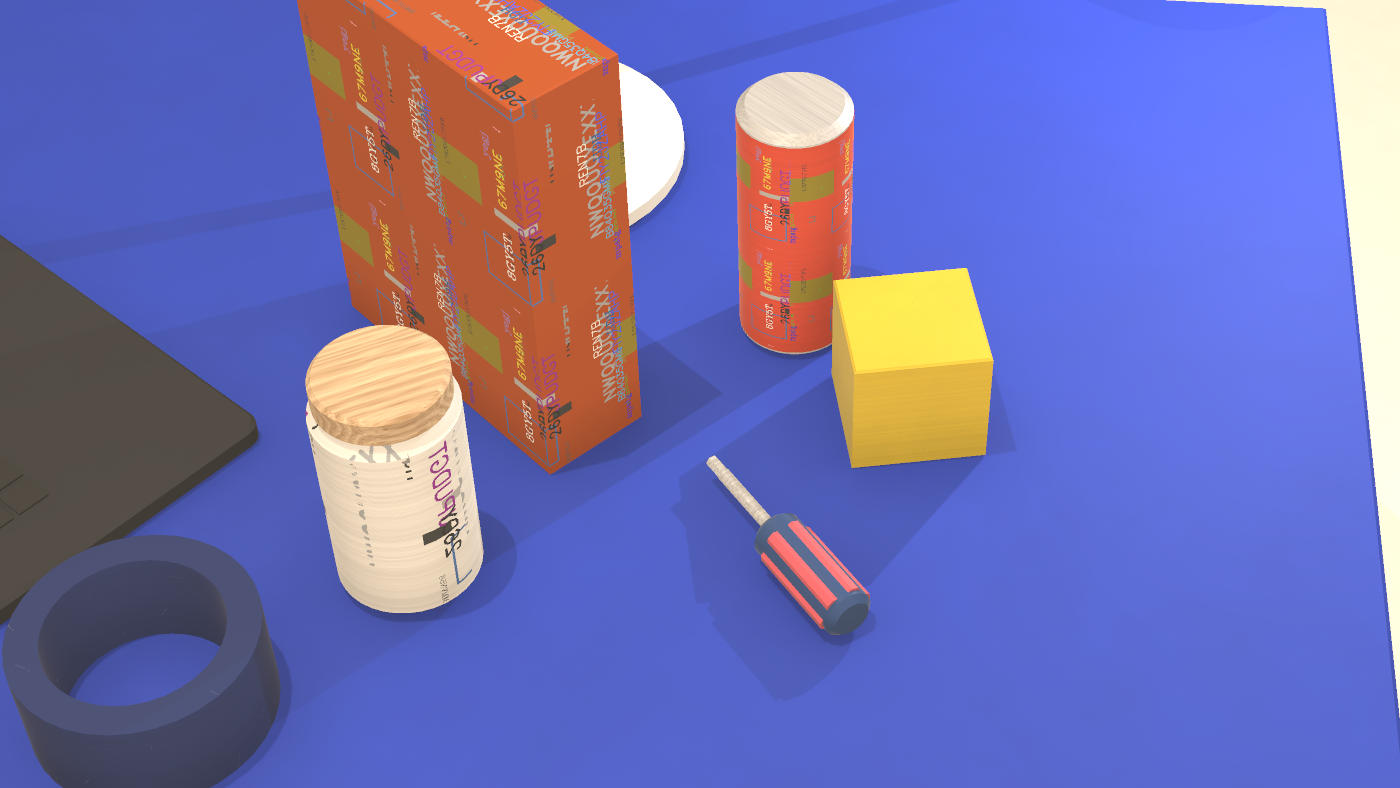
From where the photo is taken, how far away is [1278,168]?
1204mm

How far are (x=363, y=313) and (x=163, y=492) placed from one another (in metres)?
0.147

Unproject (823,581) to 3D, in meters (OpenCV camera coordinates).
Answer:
(0.052, 0.079, 0.983)

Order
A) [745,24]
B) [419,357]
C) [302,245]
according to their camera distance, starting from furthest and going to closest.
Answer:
1. [745,24]
2. [302,245]
3. [419,357]

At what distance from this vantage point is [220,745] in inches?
36.81

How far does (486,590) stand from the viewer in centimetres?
101.6

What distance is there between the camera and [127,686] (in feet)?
3.227

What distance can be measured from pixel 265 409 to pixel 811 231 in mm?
271

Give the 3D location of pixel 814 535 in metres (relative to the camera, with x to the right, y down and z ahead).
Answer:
(0.050, 0.061, 1.011)

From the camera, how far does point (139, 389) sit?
3.588ft

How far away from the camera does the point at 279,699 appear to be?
97.6cm

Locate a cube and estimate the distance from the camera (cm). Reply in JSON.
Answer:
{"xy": [910, 367], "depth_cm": 102.0}

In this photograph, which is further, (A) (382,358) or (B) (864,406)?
(B) (864,406)

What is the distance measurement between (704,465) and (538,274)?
13.8 centimetres

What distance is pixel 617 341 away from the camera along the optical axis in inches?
41.09

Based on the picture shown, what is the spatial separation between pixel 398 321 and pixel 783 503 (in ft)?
0.689

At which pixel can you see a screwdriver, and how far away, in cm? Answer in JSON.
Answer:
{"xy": [803, 563], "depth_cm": 99.1}

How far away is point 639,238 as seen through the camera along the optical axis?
3.867 ft

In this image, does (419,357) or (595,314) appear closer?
(419,357)
